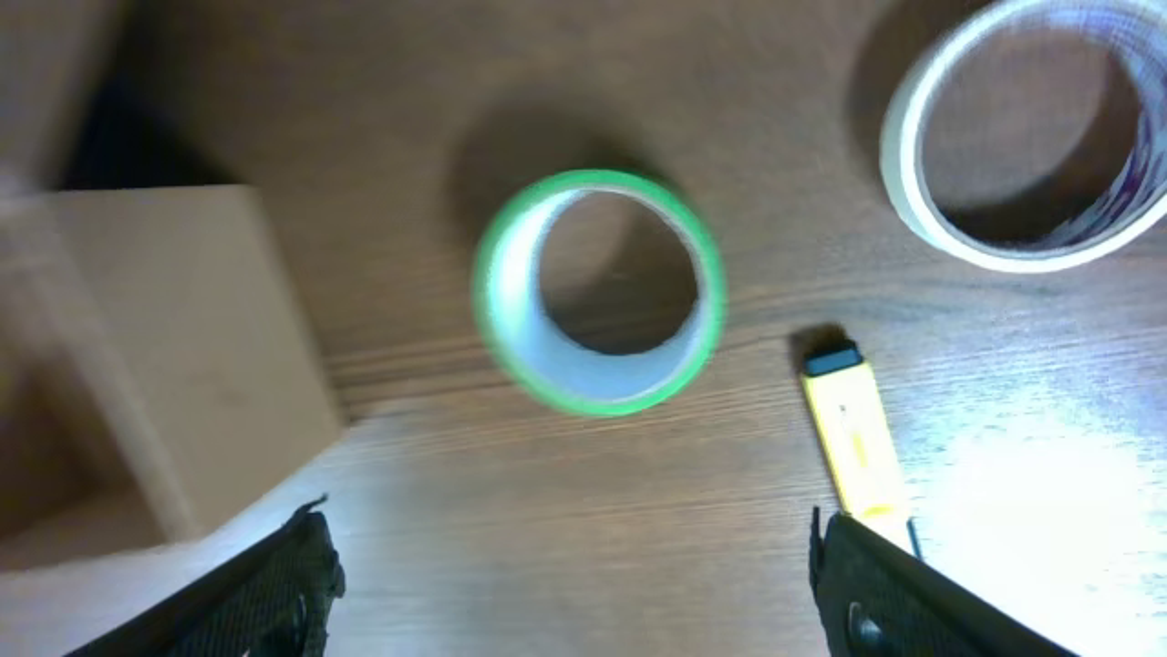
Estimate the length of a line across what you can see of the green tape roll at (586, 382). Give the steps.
Real size: about 9.0 cm
Edge pixels: (599, 170), (599, 415)
Size in pixels = 415 - 170 = 245 px
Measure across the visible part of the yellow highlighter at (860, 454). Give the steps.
Real size: about 2.5 cm
Edge pixels: (831, 463), (892, 445)
Size in pixels = sqrt((892 - 831)^2 + (463 - 445)^2) = 64 px
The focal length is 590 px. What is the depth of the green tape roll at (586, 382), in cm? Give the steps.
Depth = focal length * real size / size in pixels = 590 * 9.0 / 245 = 21.7 cm
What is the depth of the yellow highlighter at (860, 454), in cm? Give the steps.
Depth = focal length * real size / size in pixels = 590 * 2.5 / 64 = 23.0 cm
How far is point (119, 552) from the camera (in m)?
0.232
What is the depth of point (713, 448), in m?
0.274
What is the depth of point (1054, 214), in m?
0.219
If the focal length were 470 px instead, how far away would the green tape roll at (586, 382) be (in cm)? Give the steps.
Depth = focal length * real size / size in pixels = 470 * 9.0 / 245 = 17.3 cm
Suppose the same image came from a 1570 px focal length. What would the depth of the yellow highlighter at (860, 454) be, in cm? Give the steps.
Depth = focal length * real size / size in pixels = 1570 * 2.5 / 64 = 61.3 cm
